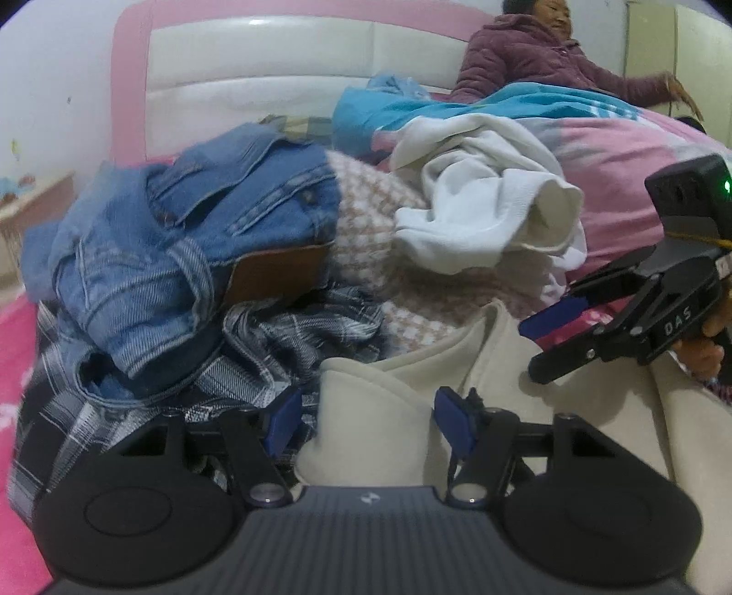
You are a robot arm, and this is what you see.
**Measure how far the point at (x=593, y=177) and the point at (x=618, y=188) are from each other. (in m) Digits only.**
0.030

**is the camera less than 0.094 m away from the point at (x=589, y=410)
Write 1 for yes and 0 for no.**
0

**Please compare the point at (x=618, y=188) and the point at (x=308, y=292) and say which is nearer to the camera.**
point at (x=308, y=292)

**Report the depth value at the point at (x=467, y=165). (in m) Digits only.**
0.219

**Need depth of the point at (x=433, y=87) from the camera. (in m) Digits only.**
0.860

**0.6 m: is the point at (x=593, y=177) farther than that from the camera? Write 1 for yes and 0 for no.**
0

